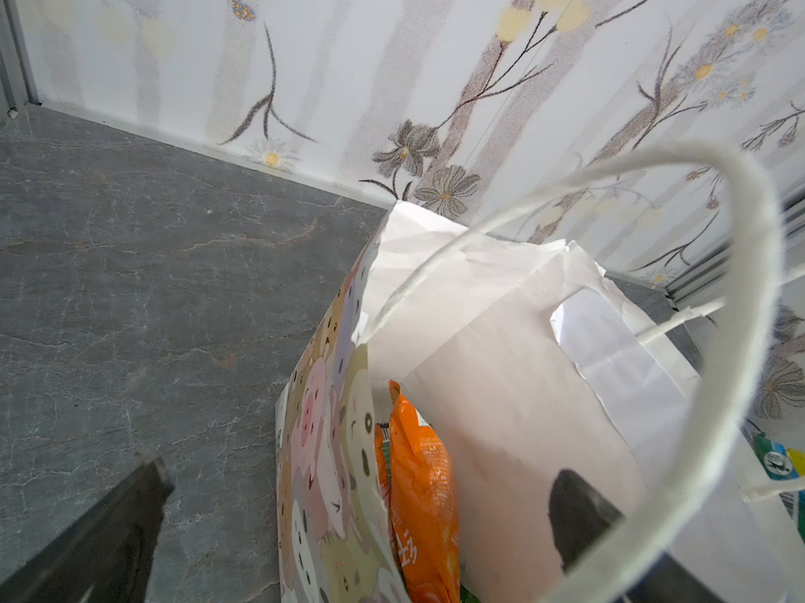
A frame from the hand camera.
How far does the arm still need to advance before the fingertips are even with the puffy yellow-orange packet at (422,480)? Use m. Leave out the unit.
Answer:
0.086
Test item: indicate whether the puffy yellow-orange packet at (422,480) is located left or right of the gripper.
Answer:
right
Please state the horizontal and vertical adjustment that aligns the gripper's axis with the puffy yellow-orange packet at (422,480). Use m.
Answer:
0.040 right, then 0.117 down
